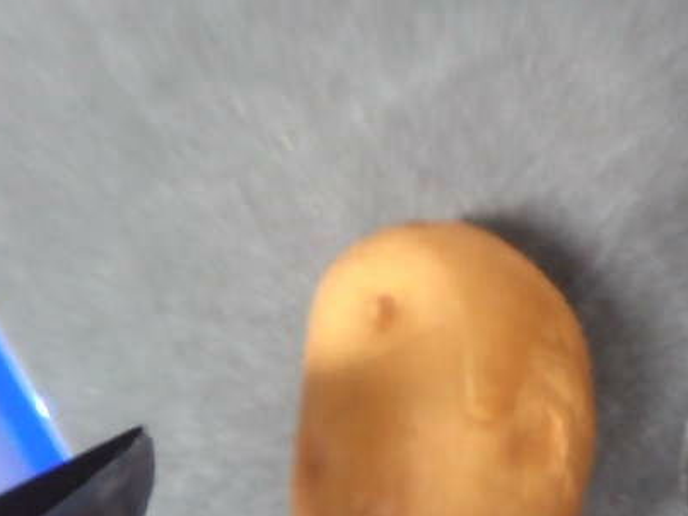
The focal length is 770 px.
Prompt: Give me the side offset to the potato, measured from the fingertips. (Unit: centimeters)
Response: About 0.3 cm right.

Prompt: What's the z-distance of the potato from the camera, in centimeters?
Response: Its depth is about 14.1 cm.

